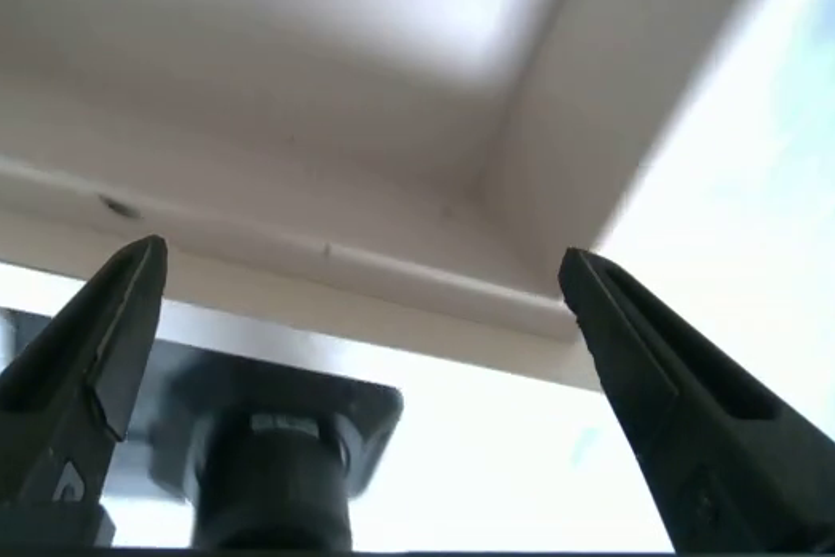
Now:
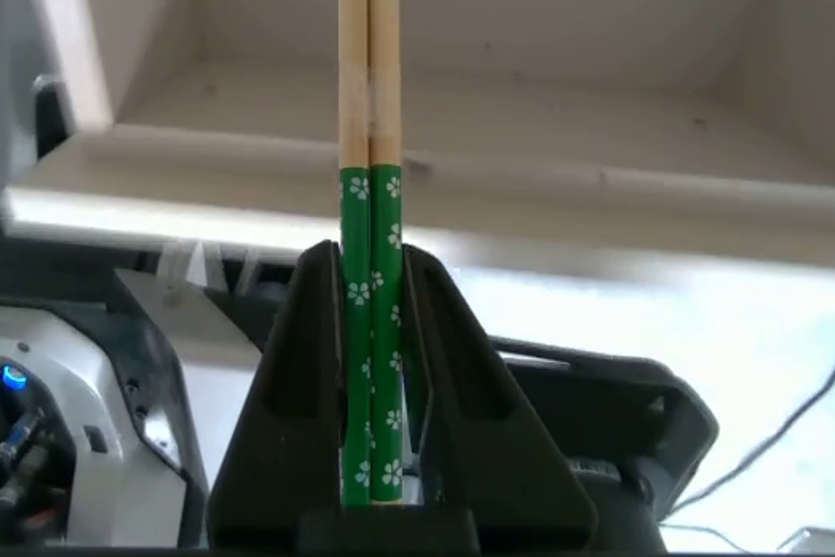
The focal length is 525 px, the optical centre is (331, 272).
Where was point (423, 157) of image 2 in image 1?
[126, 195]
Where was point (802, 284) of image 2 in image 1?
[479, 380]
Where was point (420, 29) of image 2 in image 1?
[184, 78]
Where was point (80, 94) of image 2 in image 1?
out of view
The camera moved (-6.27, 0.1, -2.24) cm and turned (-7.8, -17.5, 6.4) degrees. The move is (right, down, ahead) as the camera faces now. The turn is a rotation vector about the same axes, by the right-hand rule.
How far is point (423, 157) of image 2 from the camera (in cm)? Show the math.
In image 1: (126, 195)
Lens distortion: small
With the camera's turn undone = (126, 195) rotated by (7.8, 17.5, -6.4) degrees = (282, 142)
Disparity in x = 282 - 423 = -141 px
Pixels from centre = 282 - 331 = -49 px
Depth = (focal length · move right - pixels from centre · move ahead) / disparity = (525 · (-6.27) - (-49) · (-2.24)) / (-141) = (-3291.75 - 109.76) / (-141) = -3401.51 / (-141) = 24.1 cm
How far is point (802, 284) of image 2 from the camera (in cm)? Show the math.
In image 1: (479, 380)
Lens distortion: small
With the camera's turn undone = (479, 380) rotated by (7.8, 17.5, -6.4) degrees = (679, 288)
Disparity in x = 679 - 802 = -123 px
Pixels from centre = 679 - 331 = 348 px
Depth = (focal length · move right - pixels from centre · move ahead) / disparity = (525 · (-6.27) - 348 · (-2.24)) / (-123) = (-3291.75 - (-779.52)) / (-123) = -2512.23 / (-123) = 20.4 cm
